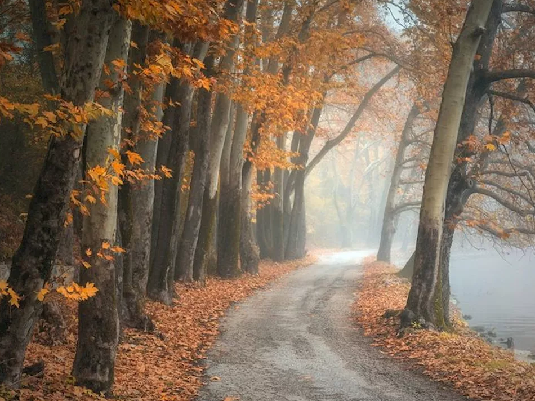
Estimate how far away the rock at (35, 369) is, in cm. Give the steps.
Edges: (21, 372), (45, 364)
True size ≈ 28.1 cm
Apparent size = √((45 - 21)² + (372 - 364)²) = 25 px
Focal length ≈ 600 px
Depth = focal length × true size / apparent size = 600 × 28.1 / 25 = 674.4 cm
